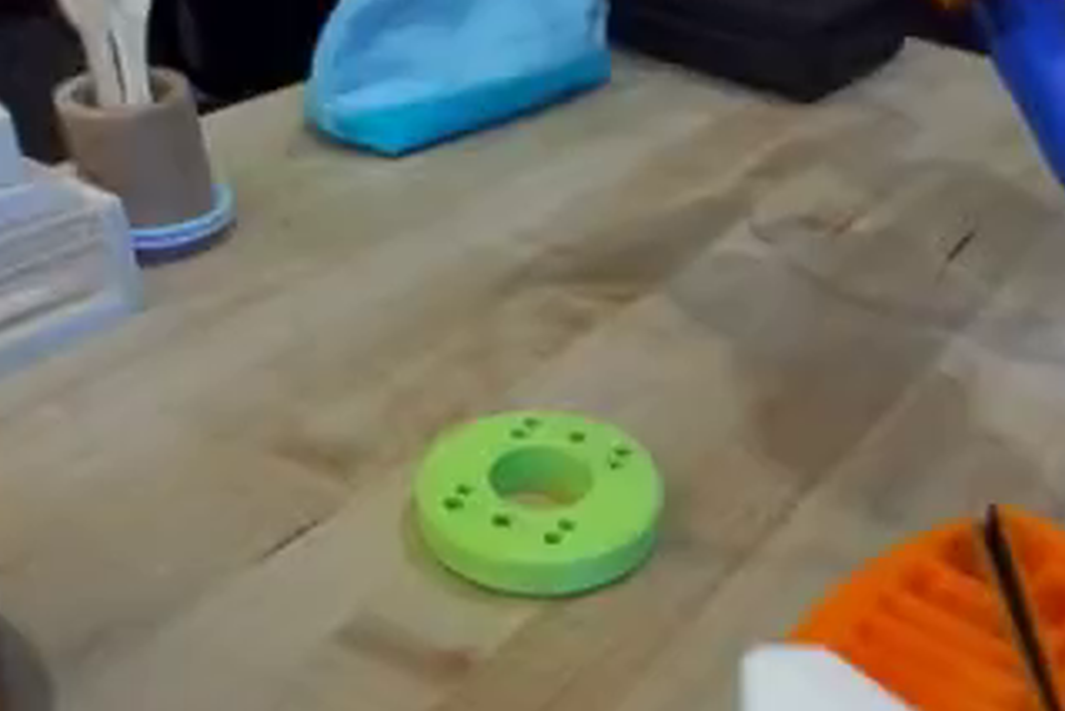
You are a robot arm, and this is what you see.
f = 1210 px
**Question:** Any idea how wide the lime-green disc is, in inches? No need to be exact.
**Answer:** 3 inches.

**Question:** Which one's further back, the blue pouch at (465, 38) or the lime-green disc?
**Answer:** The blue pouch.

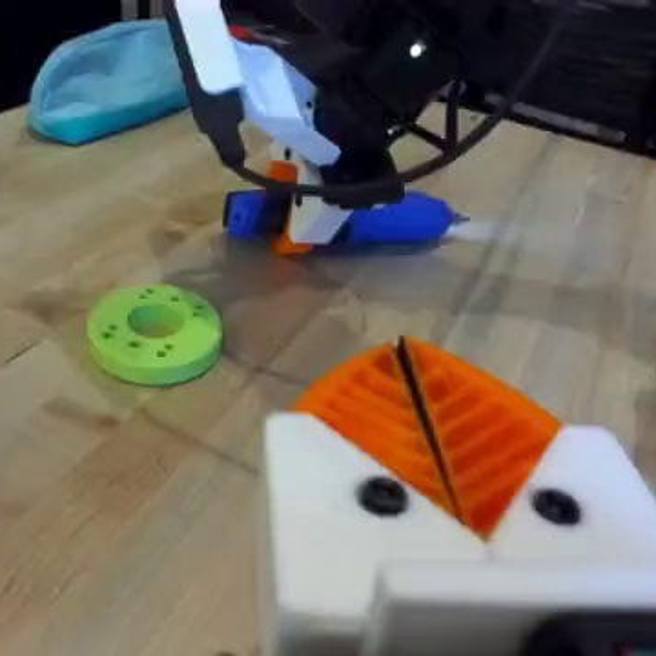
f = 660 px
**Question:** Which one's further back, the lime-green disc or the blue pouch at (110, 84)?
**Answer:** The blue pouch.

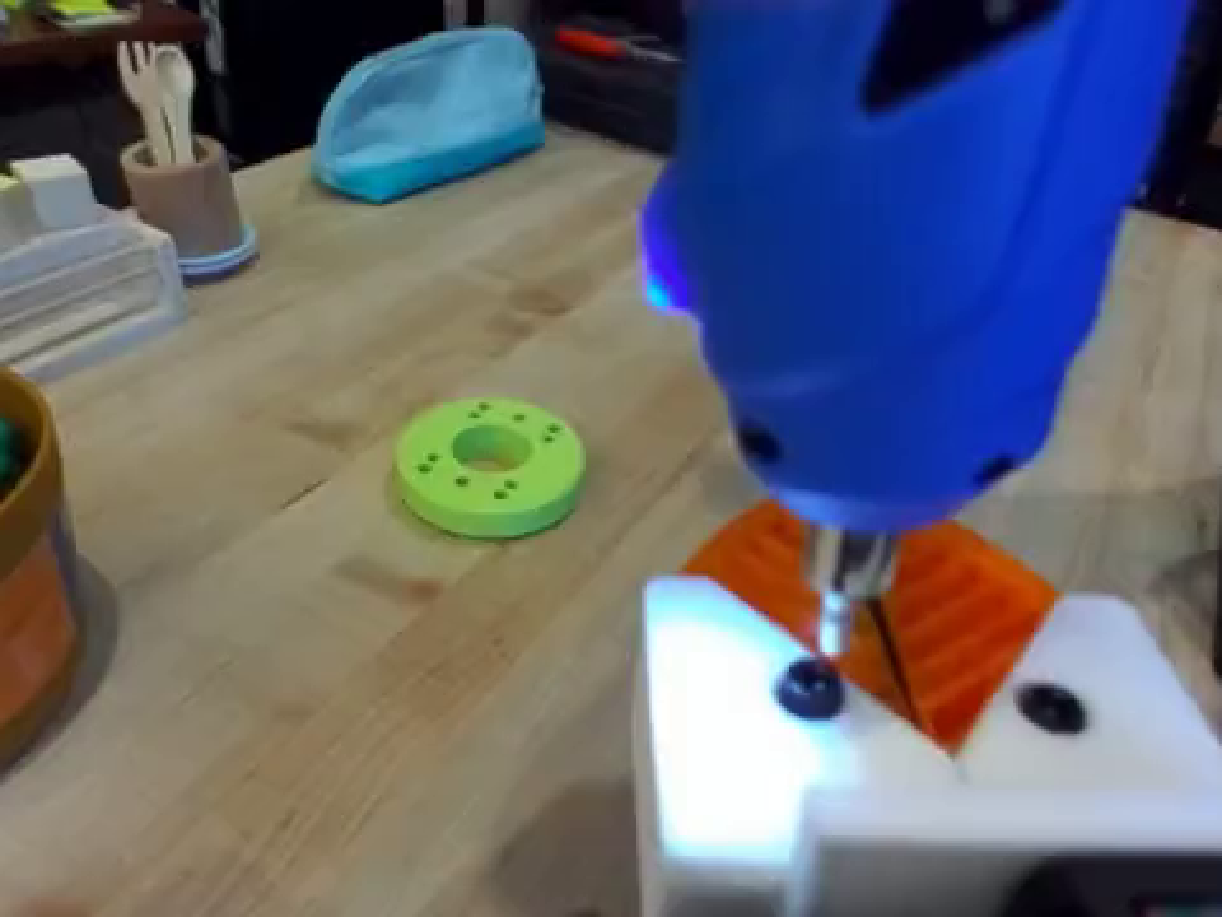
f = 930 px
**Question:** Which one's further back, the lime-green disc or the blue pouch?
**Answer:** The blue pouch.

